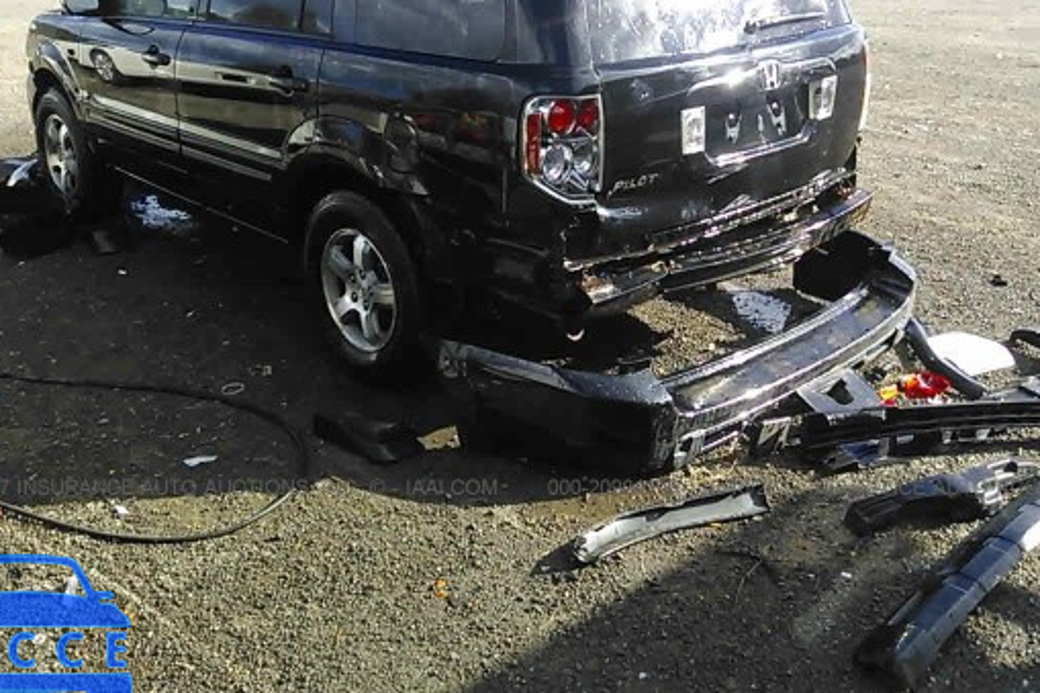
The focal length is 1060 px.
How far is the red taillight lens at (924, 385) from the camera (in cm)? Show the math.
Opposite edges: (898, 388), (948, 382)
Real size ≈ 21.3 cm
Size in the image = √((948 - 898)² + (388 - 382)²) = 50 px
Distance = focal length · real size / size in the image = 1060 · 21.3 / 50 = 451.6 cm
